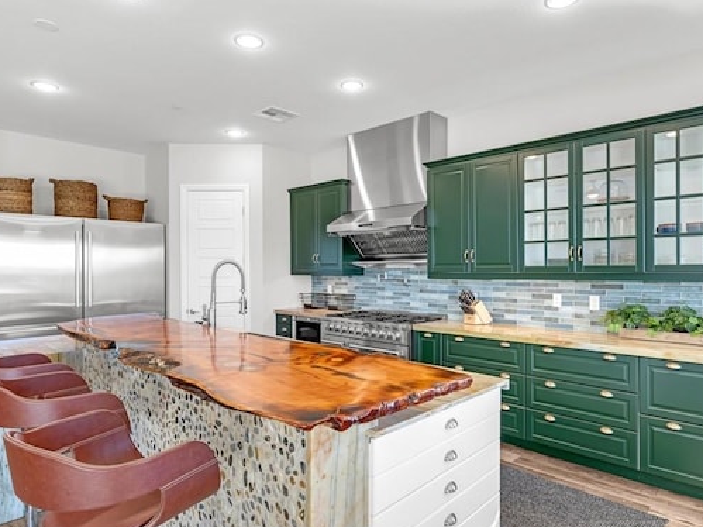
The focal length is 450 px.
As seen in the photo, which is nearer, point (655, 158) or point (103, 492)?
point (103, 492)

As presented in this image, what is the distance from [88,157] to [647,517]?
629 centimetres

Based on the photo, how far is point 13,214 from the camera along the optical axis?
444 centimetres

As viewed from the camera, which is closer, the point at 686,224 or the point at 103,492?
the point at 103,492

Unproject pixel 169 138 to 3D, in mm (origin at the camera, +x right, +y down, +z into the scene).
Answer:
(-2041, -1405, 5133)

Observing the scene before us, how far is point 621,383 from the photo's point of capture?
9.36 ft

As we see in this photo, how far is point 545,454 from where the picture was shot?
329 centimetres

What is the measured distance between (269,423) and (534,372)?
2400mm

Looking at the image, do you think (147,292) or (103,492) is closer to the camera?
(103,492)

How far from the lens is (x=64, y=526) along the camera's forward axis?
1.39m

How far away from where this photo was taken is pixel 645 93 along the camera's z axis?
10.6 ft

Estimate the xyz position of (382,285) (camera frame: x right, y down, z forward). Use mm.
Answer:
(352, 244, 5064)

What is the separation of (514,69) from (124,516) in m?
3.44

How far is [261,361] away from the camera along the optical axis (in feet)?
6.43

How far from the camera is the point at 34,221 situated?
178 inches

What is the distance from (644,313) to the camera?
3.05 m

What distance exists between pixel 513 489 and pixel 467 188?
2.34m

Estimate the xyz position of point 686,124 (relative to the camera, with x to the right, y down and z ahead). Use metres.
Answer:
(2.11, -0.87, 2.78)

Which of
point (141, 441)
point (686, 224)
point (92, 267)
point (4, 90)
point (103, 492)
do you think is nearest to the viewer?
point (103, 492)

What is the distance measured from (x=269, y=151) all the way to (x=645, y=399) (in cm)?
446

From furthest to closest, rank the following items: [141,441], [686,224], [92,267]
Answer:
[92,267] → [686,224] → [141,441]

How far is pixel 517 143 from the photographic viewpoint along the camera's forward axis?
12.8 ft

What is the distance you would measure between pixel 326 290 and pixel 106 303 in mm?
2458
